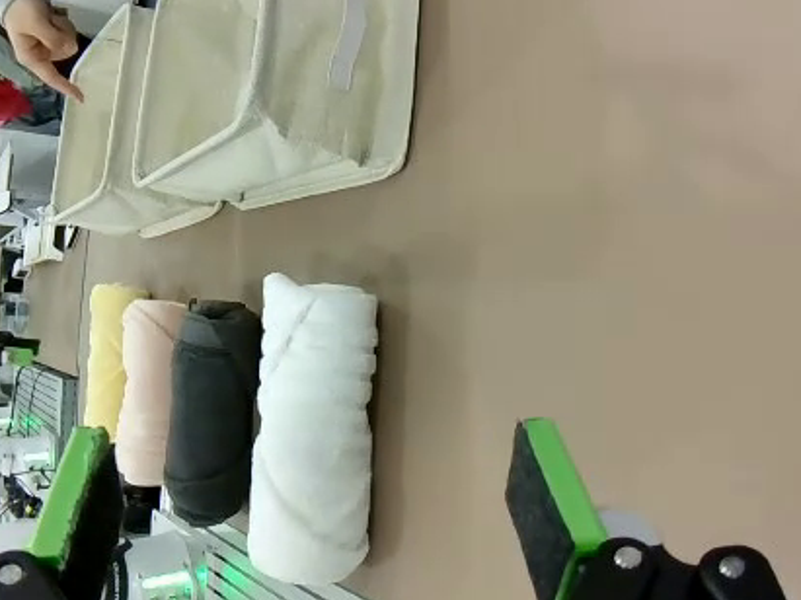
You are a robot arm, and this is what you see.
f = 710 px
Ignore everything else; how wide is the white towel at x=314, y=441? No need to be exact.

Around 0.07 m across.

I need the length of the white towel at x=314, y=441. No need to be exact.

0.21 m.

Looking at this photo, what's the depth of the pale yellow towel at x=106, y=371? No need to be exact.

I'd estimate 0.91 m.

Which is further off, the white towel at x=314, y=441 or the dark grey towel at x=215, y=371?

Probably the dark grey towel.

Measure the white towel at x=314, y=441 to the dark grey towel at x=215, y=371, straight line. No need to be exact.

0.18 m or so.

